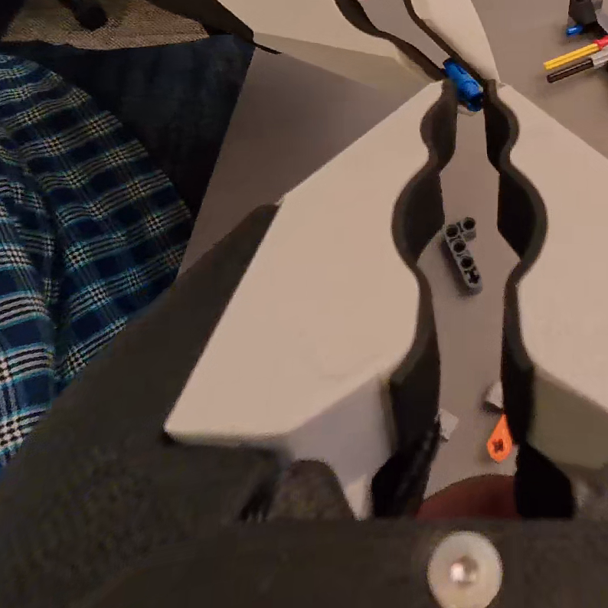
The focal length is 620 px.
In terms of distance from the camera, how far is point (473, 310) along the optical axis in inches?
9.93

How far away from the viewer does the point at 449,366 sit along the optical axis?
24.8 cm

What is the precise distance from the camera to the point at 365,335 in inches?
3.05

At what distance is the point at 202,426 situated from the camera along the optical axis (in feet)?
0.24

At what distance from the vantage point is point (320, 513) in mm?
64

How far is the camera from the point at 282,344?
0.259 ft
